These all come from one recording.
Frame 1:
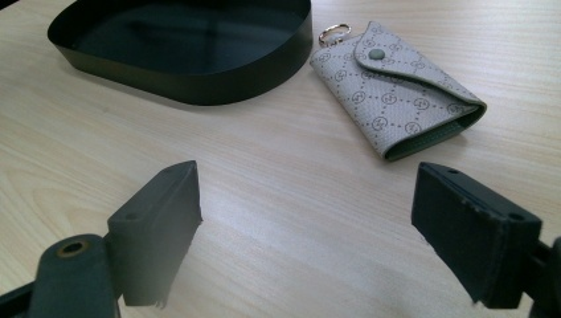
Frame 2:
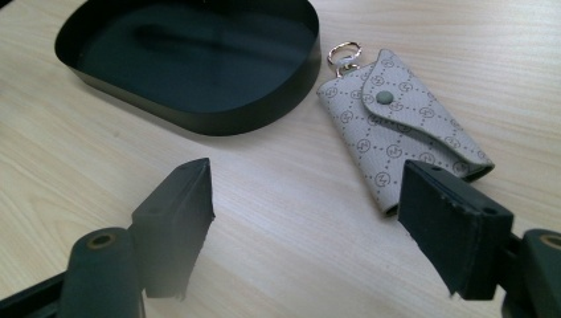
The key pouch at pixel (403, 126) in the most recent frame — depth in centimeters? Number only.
17.3

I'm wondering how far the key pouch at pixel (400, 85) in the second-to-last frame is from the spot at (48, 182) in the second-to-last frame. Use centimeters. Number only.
24.9

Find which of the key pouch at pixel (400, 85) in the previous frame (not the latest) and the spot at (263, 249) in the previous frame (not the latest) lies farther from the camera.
key pouch at pixel (400, 85) in the previous frame (not the latest)

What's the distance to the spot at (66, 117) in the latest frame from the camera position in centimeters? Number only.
27.8

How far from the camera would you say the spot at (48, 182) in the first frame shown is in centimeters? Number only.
20.4

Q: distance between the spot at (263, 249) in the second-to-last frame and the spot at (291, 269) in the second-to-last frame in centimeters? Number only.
1.8

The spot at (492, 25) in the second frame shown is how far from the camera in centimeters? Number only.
22.8

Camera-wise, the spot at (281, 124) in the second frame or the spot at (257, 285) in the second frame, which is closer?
spot at (257, 285) in the second frame

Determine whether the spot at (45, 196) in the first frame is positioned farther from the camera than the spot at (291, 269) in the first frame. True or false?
True

